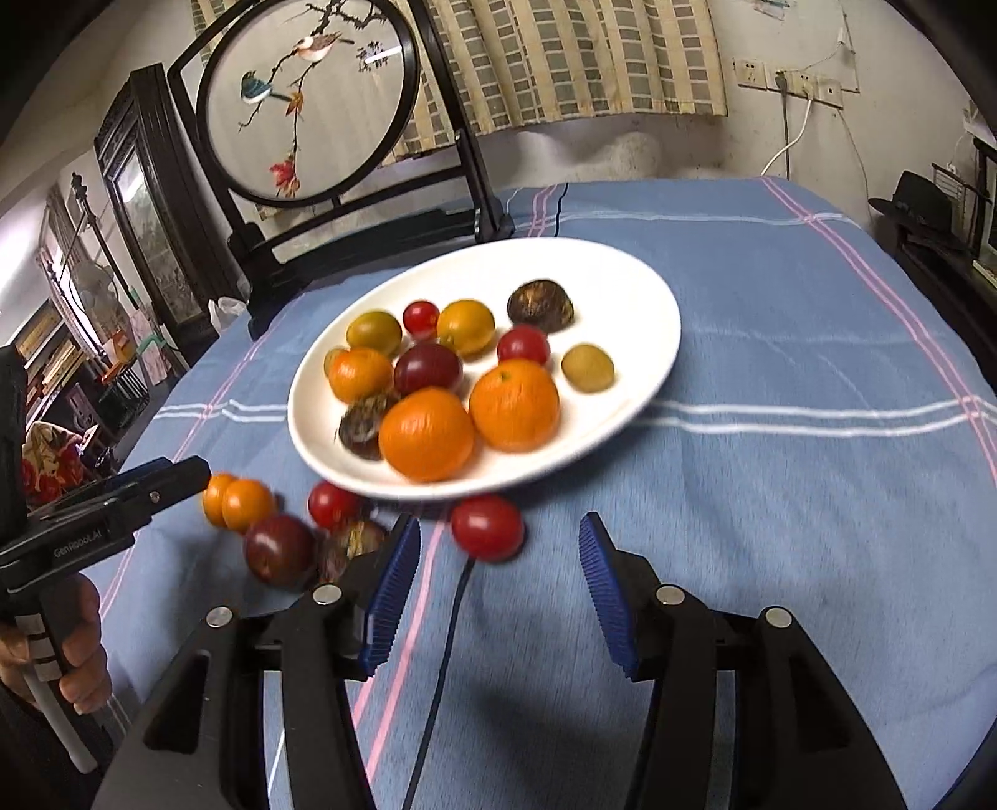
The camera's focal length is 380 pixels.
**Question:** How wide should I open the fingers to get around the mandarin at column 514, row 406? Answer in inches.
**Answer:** 1.6 in or so.

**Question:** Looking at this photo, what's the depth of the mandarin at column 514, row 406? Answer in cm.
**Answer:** The camera is 16.9 cm from the mandarin at column 514, row 406.

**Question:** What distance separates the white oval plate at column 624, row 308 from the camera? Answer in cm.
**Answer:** Close to 23.6 cm.

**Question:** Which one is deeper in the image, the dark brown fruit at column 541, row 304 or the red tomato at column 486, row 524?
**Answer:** Looks like the dark brown fruit.

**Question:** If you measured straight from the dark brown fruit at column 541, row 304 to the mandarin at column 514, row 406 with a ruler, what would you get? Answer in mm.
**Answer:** Around 98 mm, point to point.

